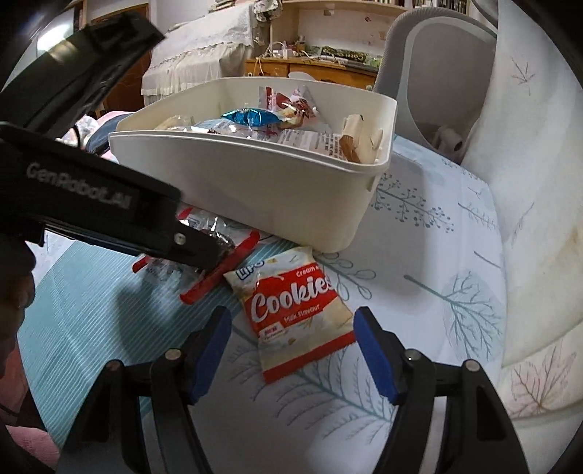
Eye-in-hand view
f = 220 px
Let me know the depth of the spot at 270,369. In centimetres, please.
11.8 centimetres
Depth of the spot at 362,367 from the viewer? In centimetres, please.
12.5 centimetres
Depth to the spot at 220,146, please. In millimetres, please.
124 millimetres
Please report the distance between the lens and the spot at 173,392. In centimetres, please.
5.4 centimetres
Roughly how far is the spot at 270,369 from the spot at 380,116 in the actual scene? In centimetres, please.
32.1 centimetres
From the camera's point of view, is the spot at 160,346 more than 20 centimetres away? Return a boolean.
false
